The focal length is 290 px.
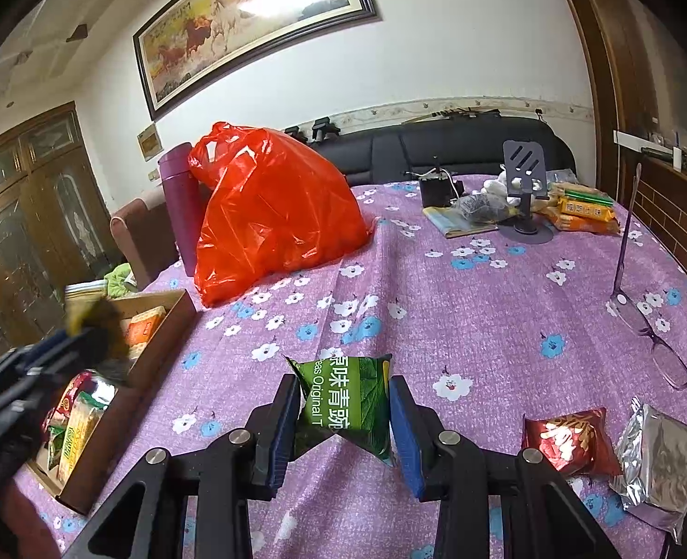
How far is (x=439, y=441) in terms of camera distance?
0.239ft

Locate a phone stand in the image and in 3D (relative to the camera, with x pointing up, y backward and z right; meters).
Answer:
(527, 186), at (0.127, -0.305, 0.239)

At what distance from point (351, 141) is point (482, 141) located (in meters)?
0.687

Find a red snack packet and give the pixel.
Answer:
(567, 440)

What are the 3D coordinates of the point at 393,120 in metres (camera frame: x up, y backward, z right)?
(0.917, -1.442, 0.283)

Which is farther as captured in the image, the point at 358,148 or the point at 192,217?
the point at 358,148

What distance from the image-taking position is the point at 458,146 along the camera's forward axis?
123.6cm

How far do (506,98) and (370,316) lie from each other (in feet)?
5.368

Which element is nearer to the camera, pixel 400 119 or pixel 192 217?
pixel 192 217

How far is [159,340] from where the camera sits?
0.876ft

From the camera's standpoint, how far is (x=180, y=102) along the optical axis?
1.644 meters

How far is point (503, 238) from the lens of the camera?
0.331 m

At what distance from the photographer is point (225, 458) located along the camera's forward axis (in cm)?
6.2

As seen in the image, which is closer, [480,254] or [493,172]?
[480,254]

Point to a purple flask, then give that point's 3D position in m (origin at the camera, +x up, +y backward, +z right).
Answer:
(180, 200), at (0.135, -0.402, -0.264)

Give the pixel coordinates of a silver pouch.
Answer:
(662, 466)

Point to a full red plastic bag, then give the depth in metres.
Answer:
(271,219), 0.336 metres

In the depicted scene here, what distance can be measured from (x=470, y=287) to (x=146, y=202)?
4.886ft

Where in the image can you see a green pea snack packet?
(345, 401)

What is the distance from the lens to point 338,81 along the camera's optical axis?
54.79 inches

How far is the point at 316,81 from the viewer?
55.83 inches

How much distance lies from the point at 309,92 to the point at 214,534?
187.7cm

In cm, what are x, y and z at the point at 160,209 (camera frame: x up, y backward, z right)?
(38.9, -123.9, -94.3)
